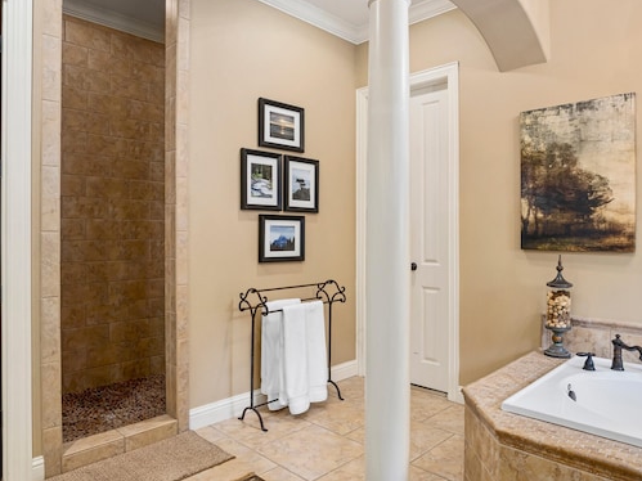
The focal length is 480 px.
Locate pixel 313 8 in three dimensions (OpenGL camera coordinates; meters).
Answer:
(-0.06, 1.76, -3.60)

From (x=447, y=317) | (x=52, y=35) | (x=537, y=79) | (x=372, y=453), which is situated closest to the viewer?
(x=372, y=453)

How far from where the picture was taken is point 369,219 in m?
1.93

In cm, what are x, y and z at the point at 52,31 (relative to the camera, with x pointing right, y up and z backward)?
(-131, 102, -238)

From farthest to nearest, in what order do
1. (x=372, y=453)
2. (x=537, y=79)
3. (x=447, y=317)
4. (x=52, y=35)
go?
1. (x=447, y=317)
2. (x=537, y=79)
3. (x=52, y=35)
4. (x=372, y=453)

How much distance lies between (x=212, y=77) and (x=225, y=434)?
7.25 ft

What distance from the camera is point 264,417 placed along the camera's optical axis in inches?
125

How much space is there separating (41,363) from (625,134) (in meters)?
3.28

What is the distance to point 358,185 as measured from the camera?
13.1 feet

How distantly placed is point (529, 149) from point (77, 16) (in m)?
3.29

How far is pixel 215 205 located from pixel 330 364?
157cm

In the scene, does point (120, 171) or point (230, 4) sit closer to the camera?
point (230, 4)

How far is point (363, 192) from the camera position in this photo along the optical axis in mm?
3956

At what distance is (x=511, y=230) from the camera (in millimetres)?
3114

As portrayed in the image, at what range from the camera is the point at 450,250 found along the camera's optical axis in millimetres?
3406

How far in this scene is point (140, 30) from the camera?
12.5 ft

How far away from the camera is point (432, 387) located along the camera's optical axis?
366cm

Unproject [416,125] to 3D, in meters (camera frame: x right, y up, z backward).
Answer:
(0.74, 0.90, -3.69)

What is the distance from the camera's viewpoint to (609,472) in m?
1.52

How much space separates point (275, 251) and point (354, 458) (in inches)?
57.5

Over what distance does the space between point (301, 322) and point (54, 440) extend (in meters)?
1.49

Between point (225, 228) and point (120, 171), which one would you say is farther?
point (120, 171)
